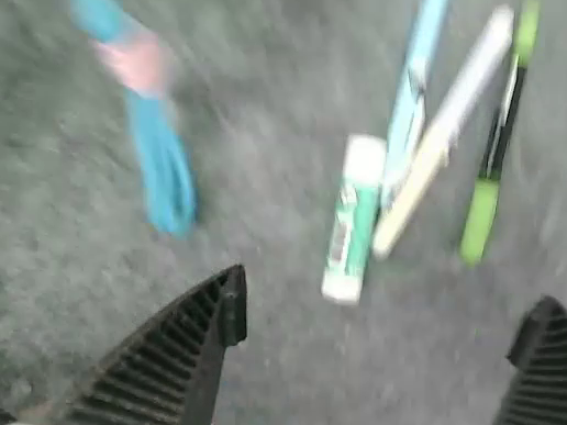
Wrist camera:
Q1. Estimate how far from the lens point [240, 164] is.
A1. 25.2cm.

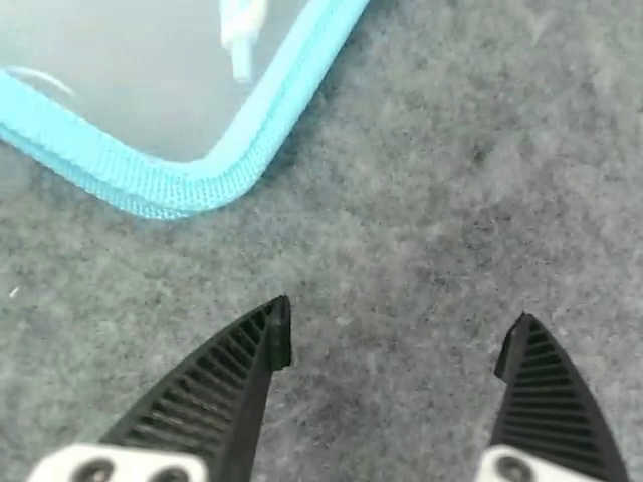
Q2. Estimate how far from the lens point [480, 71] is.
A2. 15.1cm.

